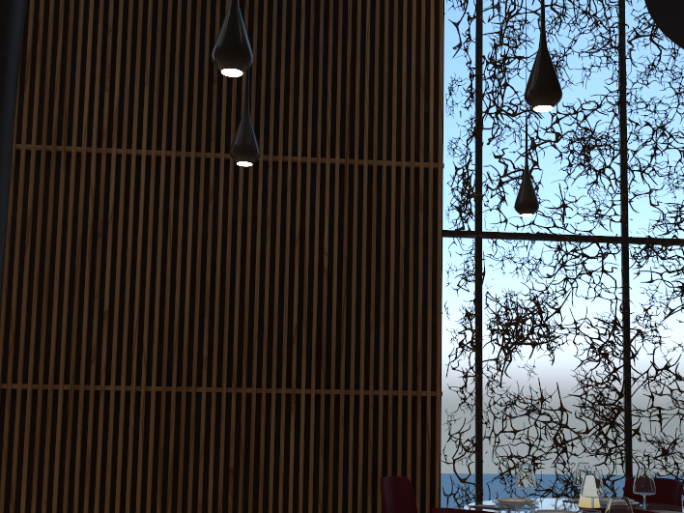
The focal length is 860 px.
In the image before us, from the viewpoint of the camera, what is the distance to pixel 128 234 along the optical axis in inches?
276

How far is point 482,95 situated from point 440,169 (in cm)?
101

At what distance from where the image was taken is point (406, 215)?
23.7 feet

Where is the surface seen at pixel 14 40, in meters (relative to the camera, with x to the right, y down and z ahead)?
(-0.60, -0.39, 1.63)

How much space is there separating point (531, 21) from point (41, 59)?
419 centimetres

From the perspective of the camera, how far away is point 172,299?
6.99 metres

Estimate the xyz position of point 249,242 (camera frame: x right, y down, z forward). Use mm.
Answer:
(-749, -106, 7054)

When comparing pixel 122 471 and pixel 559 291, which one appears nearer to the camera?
pixel 122 471

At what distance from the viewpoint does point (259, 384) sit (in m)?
6.90

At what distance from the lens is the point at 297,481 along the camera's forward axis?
267 inches

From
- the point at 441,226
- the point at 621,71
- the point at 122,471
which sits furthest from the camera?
the point at 621,71

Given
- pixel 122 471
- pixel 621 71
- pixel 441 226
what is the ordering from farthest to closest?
pixel 621 71
pixel 441 226
pixel 122 471

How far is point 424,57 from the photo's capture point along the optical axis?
7429 mm

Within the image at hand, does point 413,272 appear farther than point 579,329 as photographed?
No

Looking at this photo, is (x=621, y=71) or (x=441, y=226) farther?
(x=621, y=71)

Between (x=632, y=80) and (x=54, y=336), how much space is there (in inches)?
220

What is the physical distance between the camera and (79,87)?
7221mm

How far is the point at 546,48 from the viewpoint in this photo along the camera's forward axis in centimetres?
447

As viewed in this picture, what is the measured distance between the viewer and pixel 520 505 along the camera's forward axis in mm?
5724

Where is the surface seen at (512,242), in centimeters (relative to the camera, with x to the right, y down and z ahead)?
(153, -12, 767)

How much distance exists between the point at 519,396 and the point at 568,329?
2.62 ft

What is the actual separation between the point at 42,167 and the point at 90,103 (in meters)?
0.66

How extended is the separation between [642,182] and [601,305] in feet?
4.04
